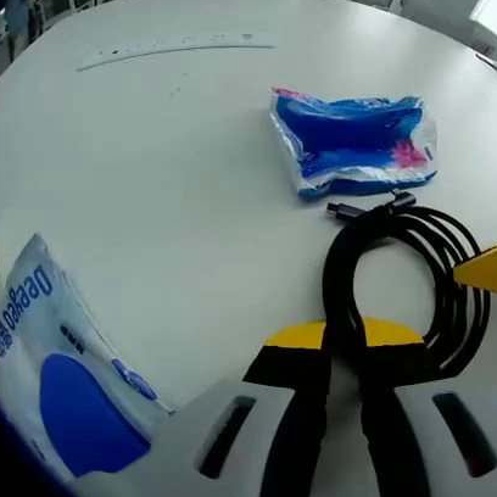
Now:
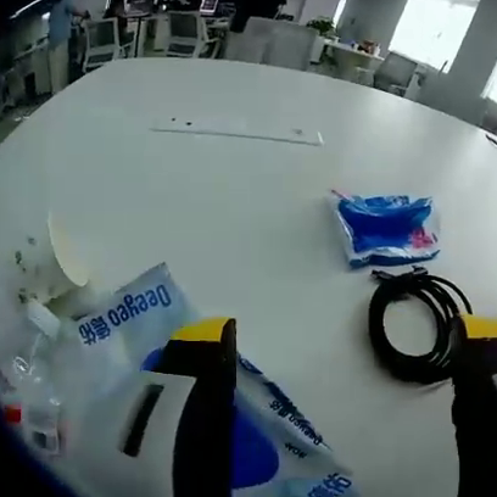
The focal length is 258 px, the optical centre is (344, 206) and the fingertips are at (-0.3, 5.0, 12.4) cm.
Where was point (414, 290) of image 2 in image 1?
[398, 231]
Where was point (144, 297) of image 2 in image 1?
[23, 288]
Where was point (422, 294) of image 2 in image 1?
[409, 236]
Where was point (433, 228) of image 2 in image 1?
[425, 141]
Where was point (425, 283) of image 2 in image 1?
[413, 219]
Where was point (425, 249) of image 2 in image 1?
[416, 169]
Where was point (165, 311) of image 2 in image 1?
[47, 301]
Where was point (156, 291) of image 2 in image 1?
[34, 277]
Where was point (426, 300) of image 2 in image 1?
[417, 245]
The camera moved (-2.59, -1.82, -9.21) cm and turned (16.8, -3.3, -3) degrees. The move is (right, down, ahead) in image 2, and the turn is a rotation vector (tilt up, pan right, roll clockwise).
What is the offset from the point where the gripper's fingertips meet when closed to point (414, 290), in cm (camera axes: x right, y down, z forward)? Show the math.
In image 1: (398, 231)
Lens distortion: too large to triangulate
Depth ≈ 24.1 cm
Right of the camera ≈ 7.0 cm
Down from the camera ≈ 8.4 cm
From the fingertips = (right, down, depth) - fingertips = (7.0, 8.4, 24.1) - (-0.3, 5.0, 12.4) = (7.3, 3.4, 11.7) cm
Between the fingers? no
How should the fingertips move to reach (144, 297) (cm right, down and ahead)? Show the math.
In image 1: (23, 288)
Lens distortion: too large to triangulate
Depth ≈ 13.4 cm
Right of the camera ≈ -14.4 cm
Down from the camera ≈ 6.5 cm
From the fingertips = (right, down, depth) - fingertips = (-14.4, 6.5, 13.4) - (-0.3, 5.0, 12.4) = (-14.1, 1.5, 1.0) cm
Between the fingers? no
